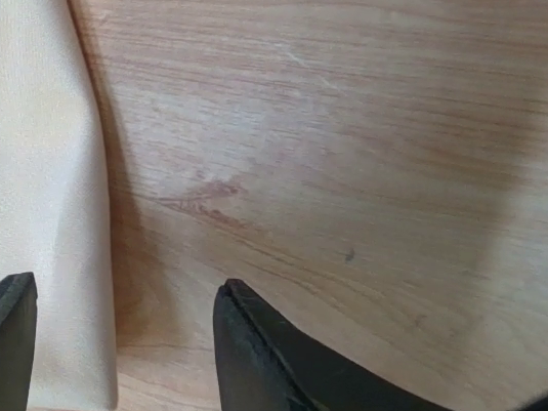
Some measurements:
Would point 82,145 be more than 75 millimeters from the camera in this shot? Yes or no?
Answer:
Yes
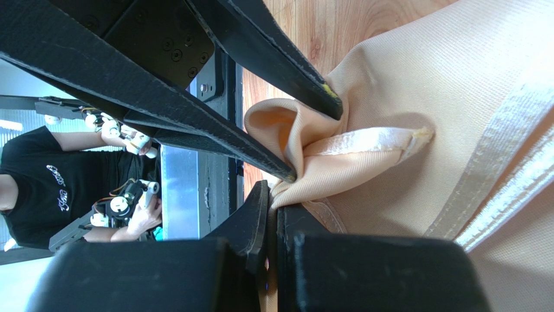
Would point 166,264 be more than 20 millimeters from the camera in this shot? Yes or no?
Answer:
Yes
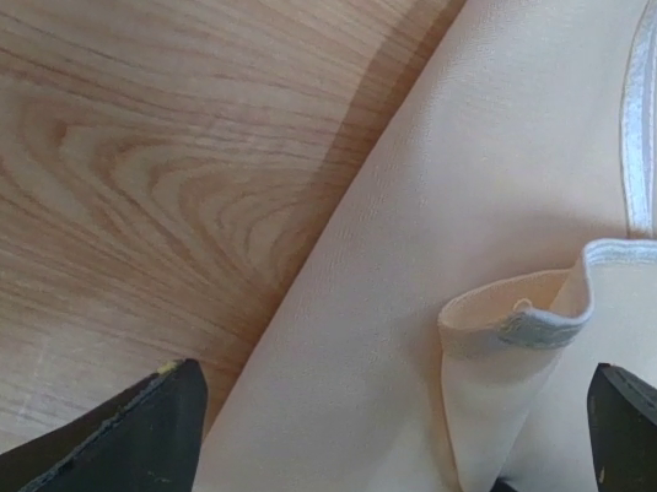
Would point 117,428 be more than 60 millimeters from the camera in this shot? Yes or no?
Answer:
Yes
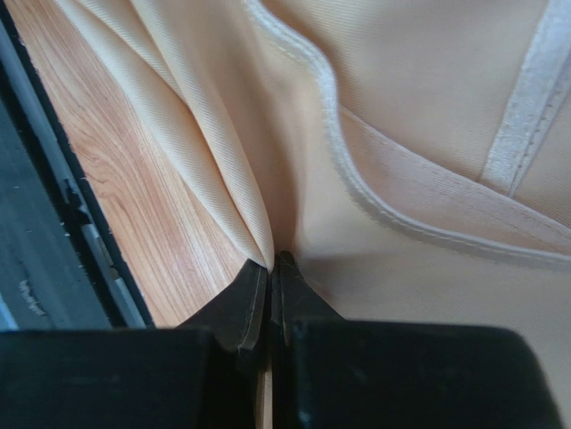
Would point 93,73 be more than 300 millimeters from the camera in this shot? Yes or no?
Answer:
No
